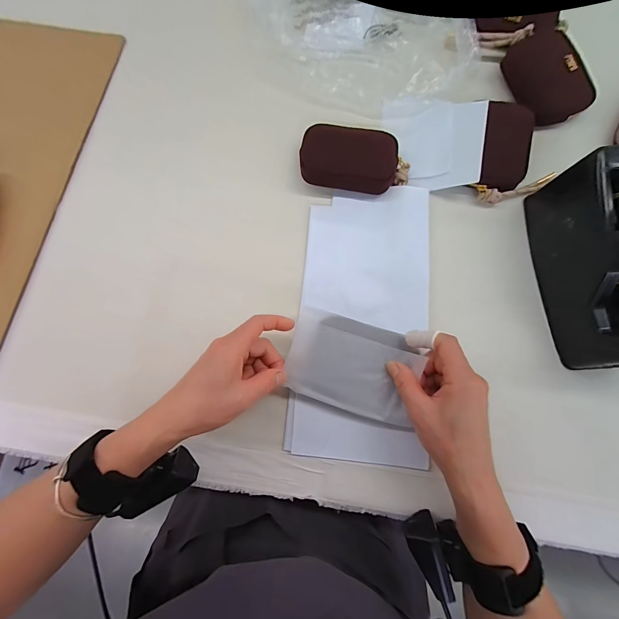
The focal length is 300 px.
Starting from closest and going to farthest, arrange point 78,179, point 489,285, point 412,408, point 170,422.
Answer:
point 170,422, point 412,408, point 489,285, point 78,179

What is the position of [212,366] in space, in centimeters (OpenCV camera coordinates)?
(-8.2, 4.8, 25.1)

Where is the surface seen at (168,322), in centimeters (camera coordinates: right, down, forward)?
(-17.9, 1.6, 37.6)

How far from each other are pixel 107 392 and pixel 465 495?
0.368 m

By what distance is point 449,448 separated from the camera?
23.6 centimetres

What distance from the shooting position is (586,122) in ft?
1.191

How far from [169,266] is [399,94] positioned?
14.80 inches

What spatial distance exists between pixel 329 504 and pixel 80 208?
1.524 ft

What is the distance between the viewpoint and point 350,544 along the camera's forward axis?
0.356m

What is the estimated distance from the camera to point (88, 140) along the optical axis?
39.7 cm

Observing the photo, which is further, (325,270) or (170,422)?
(325,270)

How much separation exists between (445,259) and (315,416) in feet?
0.781

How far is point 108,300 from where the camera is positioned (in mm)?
360

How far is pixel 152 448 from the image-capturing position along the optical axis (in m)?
0.233

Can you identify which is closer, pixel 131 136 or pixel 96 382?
pixel 96 382

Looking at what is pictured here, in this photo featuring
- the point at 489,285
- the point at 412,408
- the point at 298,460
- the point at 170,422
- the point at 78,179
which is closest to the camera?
the point at 170,422

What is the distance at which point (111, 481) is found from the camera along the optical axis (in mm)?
231

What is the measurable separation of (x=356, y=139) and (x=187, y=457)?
0.402 meters

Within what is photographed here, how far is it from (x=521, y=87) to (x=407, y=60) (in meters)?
0.147

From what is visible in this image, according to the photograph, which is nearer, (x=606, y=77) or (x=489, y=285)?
(x=489, y=285)

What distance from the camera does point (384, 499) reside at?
12.01 inches

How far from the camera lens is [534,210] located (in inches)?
13.41

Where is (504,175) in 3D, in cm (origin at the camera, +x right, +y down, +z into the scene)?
(22.4, -15.4, 34.2)
